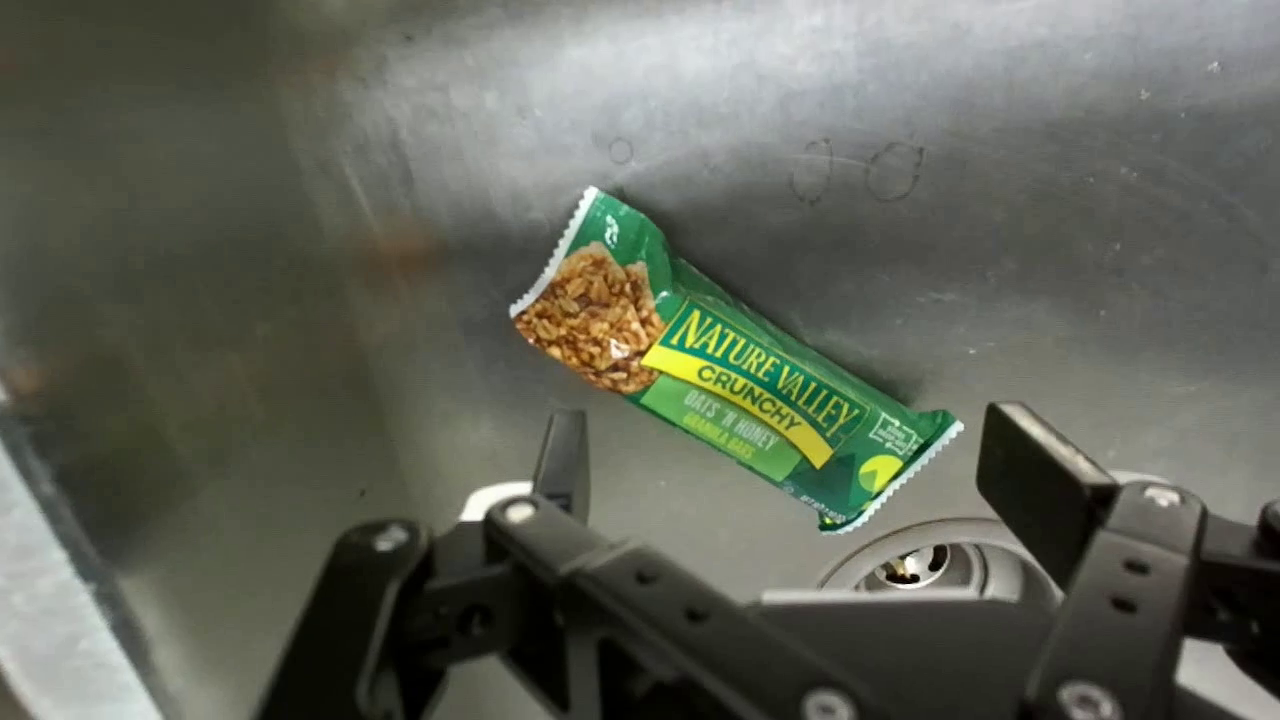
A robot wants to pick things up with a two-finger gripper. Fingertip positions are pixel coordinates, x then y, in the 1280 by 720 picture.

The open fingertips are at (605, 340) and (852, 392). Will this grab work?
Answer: No

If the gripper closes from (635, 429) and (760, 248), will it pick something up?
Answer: Yes

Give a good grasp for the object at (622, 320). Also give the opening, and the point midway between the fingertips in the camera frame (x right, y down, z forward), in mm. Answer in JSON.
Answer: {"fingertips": [[676, 439], [792, 291]], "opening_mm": 62, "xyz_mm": [27, 5, 229]}

